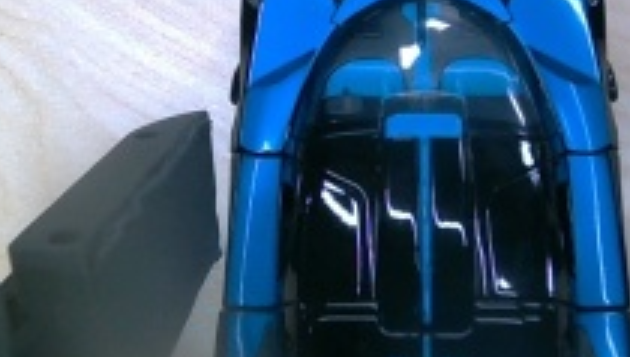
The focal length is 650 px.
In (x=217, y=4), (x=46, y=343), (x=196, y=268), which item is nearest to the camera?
(x=46, y=343)

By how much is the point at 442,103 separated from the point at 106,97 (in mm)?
89

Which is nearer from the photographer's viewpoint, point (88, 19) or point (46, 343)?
point (46, 343)

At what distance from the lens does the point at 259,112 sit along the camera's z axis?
8.9cm

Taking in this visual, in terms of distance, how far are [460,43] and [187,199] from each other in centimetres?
4.1

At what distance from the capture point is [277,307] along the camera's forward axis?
8.3 cm

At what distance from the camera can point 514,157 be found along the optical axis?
80 mm

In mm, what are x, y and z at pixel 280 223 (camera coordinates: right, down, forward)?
(-4, 6, 85)

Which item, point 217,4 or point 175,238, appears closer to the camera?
point 175,238

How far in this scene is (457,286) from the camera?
0.077m

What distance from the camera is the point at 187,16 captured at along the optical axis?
15.0 cm

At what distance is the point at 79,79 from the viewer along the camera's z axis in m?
0.149

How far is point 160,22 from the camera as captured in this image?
15.0 centimetres

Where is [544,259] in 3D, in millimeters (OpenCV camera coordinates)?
(28, 10, 78)

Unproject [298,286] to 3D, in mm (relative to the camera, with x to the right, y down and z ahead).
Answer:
(-2, 13, 83)

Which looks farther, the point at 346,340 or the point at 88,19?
the point at 88,19

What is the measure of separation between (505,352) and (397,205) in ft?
0.070

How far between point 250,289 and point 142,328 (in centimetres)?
1.4

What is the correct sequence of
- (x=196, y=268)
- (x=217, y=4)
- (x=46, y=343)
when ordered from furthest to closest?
1. (x=217, y=4)
2. (x=196, y=268)
3. (x=46, y=343)

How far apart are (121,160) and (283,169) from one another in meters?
0.020

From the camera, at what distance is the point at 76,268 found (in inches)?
2.57

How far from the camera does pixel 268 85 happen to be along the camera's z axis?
0.089 m
